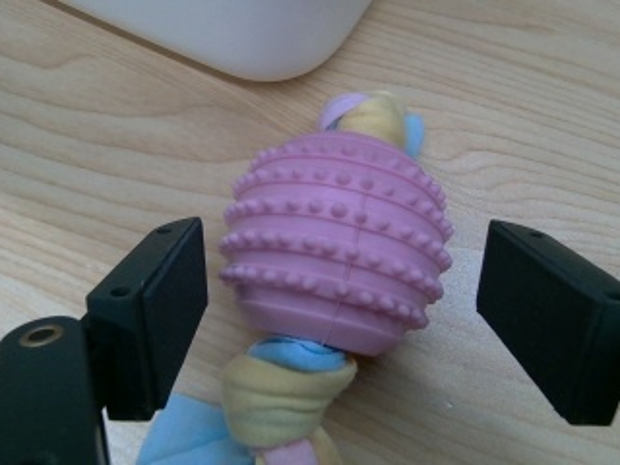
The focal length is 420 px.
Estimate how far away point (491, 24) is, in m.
0.176
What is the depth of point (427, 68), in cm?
16.6
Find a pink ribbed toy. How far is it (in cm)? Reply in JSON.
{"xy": [332, 245], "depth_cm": 8.6}
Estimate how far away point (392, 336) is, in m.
0.086
